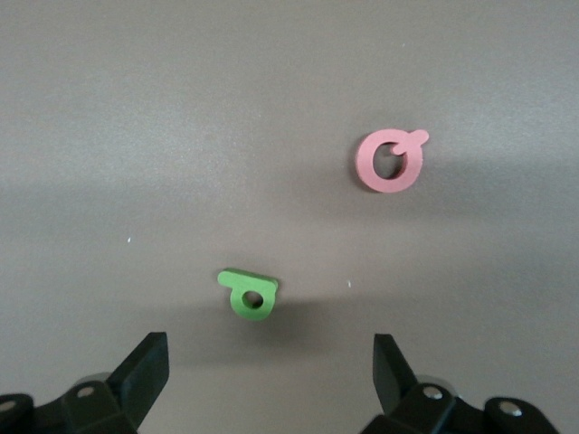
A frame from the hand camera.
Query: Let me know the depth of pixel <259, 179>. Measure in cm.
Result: 18.9
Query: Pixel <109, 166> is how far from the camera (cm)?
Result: 19.3
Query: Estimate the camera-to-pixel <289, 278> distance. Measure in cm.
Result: 19.6
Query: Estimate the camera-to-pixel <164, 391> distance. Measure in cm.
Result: 21.1
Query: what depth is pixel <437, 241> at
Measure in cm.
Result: 18.9
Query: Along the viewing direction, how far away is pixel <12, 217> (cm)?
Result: 19.9
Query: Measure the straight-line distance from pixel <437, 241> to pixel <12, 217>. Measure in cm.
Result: 24.0
